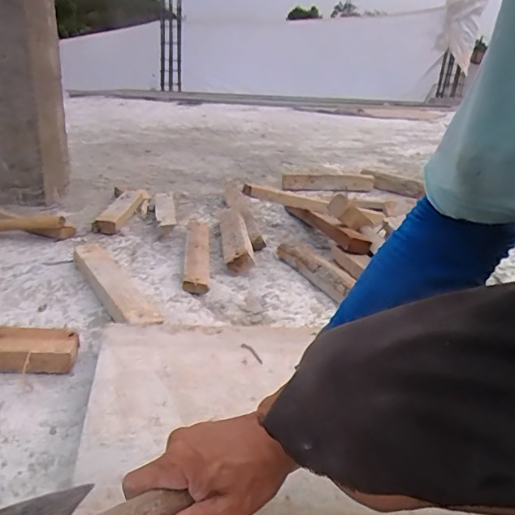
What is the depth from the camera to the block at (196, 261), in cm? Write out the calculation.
Opposite edges: (200, 221), (195, 294)
Physical size parallel to the image plane ≈ 17.0 cm
Size in pixels = √((200 - 195)² + (294 - 221)²) = 73 px
Focal length ≈ 460 px
Depth = focal length · physical size / size in pixels = 460 · 17.0 / 73 = 107.1 cm
